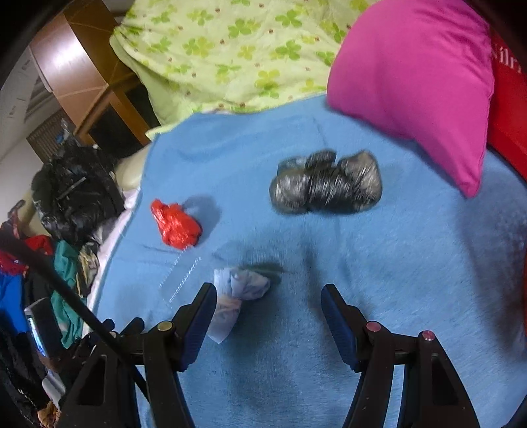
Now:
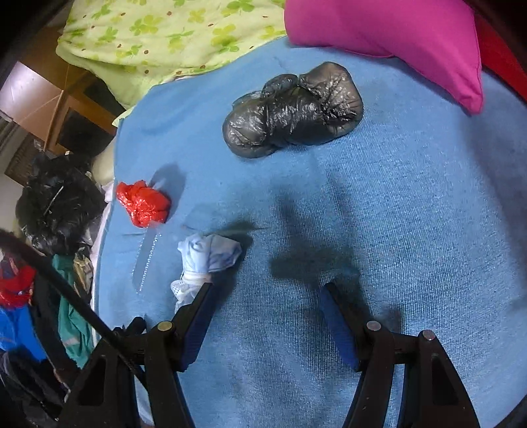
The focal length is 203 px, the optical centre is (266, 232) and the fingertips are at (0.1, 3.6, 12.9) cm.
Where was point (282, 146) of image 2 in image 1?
[314, 210]
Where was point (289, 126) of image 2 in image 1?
[326, 199]
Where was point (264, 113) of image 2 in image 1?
[309, 183]
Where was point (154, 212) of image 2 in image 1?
[187, 236]
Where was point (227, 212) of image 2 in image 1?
[260, 254]
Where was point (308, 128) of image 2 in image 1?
[339, 203]
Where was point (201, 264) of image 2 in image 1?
[237, 291]
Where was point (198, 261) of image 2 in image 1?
[235, 288]
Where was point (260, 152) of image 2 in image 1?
[296, 211]
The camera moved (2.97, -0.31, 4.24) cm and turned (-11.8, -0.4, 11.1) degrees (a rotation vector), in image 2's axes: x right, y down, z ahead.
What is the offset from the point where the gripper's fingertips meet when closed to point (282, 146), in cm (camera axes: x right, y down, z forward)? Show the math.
Match in image 1: (314, 210)
Lens distortion: small
Without the rotation = (314, 210) rotated by (11.8, 0.4, -11.1) degrees = (308, 157)
Parallax in x = 308 - 282 = 26 px
Pixels from centre = 308 - 266 = 42 px
Depth = (focal length * move right - pixels from centre * move ahead) / parallax = (203 * 2.97 - 42 * 4.24) / 26 = (602.91 - 178.08) / 26 = 424.83 / 26 = 16.3 cm
Right of the camera ~ 1.3 cm
Down from the camera ~ -7.4 cm
Offset = (right, down, depth) - fingertips = (1.3, -7.4, 16.3) - (0.1, 3.6, 12.9) = (1.2, -11.0, 3.4) cm
Between the fingers? no
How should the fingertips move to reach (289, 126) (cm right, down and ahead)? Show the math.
Match in image 1: (326, 199)
Lens distortion: large, but it mostly cancels out here
Without the rotation = (326, 199) rotated by (11.8, 0.4, -11.1) degrees = (319, 142)
Parallax in x = 319 - 289 = 30 px
Pixels from centre = 319 - 266 = 53 px
Depth = (focal length * move right - pixels from centre * move ahead) / parallax = (203 * 2.97 - 53 * 4.24) / 30 = (602.91 - 224.72) / 30 = 378.19 / 30 = 12.6 cm
Right of the camera ~ 1.5 cm
Down from the camera ~ -7.3 cm
Offset = (right, down, depth) - fingertips = (1.5, -7.3, 12.6) - (0.1, 3.6, 12.9) = (1.4, -10.9, -0.3) cm
Between the fingers? no
